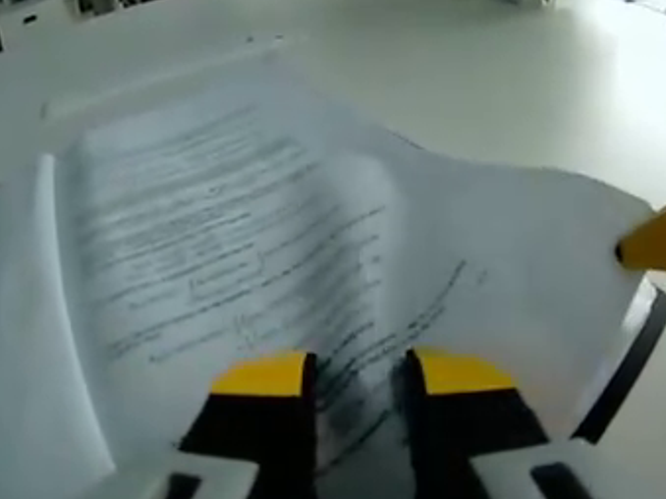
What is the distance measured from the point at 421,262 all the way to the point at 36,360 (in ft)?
0.515

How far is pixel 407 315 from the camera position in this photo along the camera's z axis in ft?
0.457

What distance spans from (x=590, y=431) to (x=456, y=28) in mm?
459

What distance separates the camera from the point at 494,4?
1.773 ft

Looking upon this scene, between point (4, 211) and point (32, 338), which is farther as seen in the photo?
point (4, 211)

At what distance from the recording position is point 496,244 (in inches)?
5.87

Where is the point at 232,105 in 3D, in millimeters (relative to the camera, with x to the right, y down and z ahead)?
(-73, -100, 275)

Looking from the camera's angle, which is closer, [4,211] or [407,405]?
[407,405]

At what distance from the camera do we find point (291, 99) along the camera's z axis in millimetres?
282

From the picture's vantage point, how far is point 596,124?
0.245 m

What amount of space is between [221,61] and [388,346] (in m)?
0.348

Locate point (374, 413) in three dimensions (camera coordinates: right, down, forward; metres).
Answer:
(0.011, 0.049, 0.115)

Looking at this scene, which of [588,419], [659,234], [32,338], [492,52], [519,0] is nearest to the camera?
[659,234]

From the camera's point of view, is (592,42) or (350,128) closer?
(350,128)

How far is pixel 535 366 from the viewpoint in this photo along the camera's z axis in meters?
0.118

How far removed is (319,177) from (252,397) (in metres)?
0.135

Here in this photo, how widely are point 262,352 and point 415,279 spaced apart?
6.1 centimetres

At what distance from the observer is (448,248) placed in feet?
0.520

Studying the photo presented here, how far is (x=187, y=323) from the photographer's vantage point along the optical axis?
0.141 metres

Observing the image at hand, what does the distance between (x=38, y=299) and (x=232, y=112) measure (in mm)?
179

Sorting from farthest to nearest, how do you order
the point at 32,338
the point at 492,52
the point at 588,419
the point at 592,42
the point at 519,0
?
the point at 519,0 > the point at 592,42 > the point at 492,52 > the point at 32,338 > the point at 588,419

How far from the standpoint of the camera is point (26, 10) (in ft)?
4.627

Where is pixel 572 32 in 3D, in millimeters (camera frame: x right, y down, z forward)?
(324, -278, 431)
